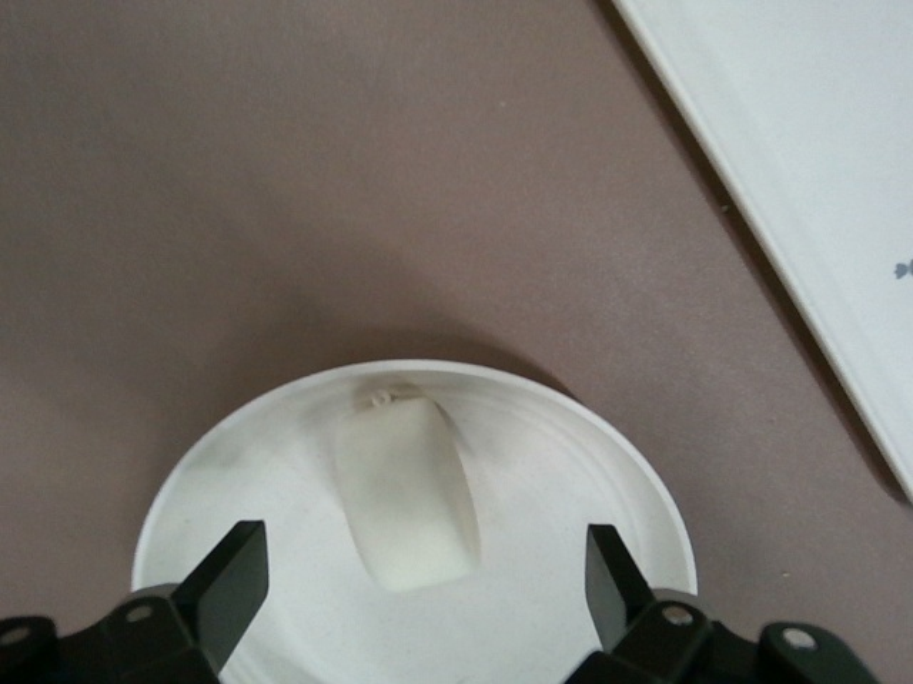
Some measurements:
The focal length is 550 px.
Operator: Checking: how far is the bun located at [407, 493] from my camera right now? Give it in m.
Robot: 0.18 metres
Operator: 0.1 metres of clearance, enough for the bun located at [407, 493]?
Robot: Yep
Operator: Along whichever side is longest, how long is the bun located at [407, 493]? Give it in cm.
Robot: 7 centimetres
